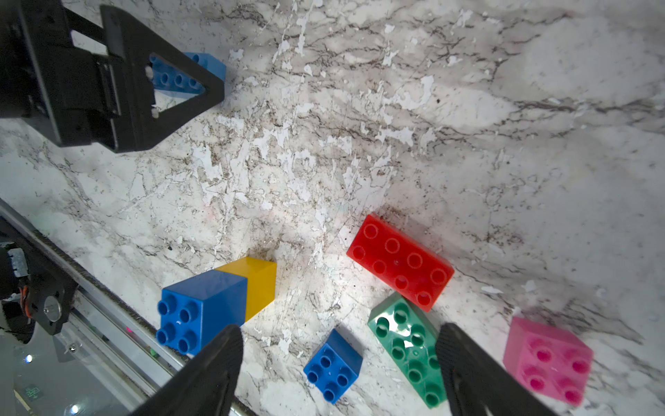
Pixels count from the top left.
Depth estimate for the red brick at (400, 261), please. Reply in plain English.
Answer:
The camera is 154 mm from the red brick at (400, 261).
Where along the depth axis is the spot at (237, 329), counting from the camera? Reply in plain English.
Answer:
95 mm, roughly.
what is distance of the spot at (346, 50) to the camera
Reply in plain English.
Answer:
The spot at (346, 50) sits about 177 mm away.
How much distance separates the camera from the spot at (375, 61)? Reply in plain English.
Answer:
Maybe 171 mm.
